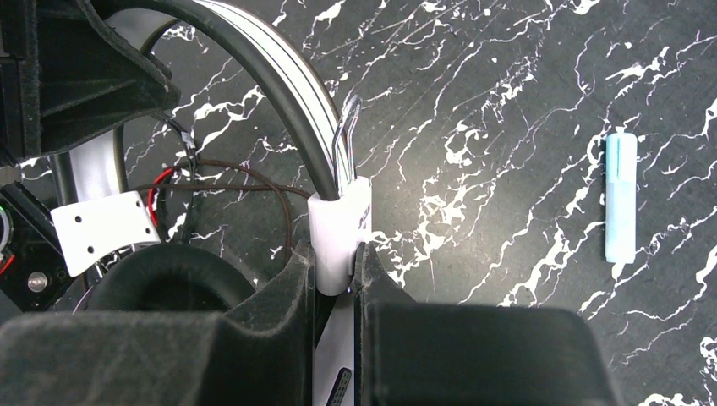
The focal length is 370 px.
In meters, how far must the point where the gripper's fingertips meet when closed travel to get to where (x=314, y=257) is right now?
0.014

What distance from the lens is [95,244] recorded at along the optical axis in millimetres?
185

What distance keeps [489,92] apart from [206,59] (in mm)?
286

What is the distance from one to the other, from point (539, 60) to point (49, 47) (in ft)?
1.217

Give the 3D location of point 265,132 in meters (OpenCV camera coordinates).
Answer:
(-0.093, -0.074, 0.366)

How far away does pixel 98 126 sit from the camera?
0.169 metres

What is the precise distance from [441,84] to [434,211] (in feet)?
0.407

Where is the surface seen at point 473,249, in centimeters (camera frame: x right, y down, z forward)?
(10.8, 4.1, 34.6)

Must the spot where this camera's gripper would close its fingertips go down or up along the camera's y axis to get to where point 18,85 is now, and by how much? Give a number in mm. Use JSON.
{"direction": "up", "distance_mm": 59}

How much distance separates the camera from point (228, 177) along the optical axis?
1.200 feet

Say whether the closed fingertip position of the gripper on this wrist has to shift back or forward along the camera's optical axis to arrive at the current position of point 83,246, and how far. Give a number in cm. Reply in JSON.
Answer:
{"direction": "forward", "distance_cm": 3.3}

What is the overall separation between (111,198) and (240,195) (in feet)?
0.555

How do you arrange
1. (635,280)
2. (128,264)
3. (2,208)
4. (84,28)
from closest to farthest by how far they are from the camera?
(84,28)
(128,264)
(635,280)
(2,208)

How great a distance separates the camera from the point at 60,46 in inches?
5.37

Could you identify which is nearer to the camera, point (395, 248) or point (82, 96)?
point (82, 96)

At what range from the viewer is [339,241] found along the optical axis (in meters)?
0.134

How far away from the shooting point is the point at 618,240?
0.327m

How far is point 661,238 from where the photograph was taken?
1.098 feet

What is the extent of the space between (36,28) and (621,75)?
426mm

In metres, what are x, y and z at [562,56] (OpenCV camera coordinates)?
(0.196, -0.145, 0.350)

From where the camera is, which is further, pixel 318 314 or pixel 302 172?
pixel 302 172

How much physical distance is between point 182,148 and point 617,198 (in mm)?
419

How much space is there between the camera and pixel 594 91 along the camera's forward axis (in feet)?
1.136

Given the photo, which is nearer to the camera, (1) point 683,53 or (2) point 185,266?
(2) point 185,266

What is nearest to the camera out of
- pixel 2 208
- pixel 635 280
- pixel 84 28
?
pixel 84 28

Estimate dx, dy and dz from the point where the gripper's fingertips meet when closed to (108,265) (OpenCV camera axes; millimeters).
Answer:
(-123, 13, 40)

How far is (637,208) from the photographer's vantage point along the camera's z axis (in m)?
0.337
